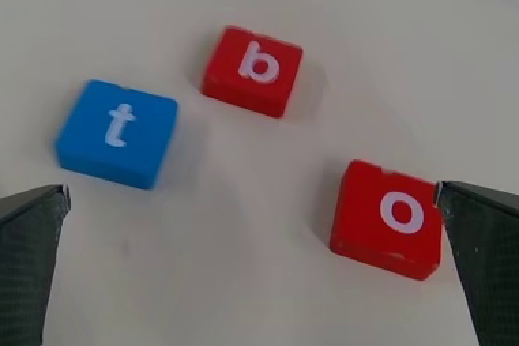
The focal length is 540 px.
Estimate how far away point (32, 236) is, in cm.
8.5
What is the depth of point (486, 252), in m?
0.086
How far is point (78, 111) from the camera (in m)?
0.173
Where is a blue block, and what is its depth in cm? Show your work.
Position in the image: (119, 128)
Endpoints: (67, 120), (166, 146)
Span in pixels = √((166 - 67)² + (146 - 120)²) = 102 px
True span ≈ 3.3 cm
Depth = focal length × true span / span in pixels = 540 × 3.3 / 102 = 17.5 cm
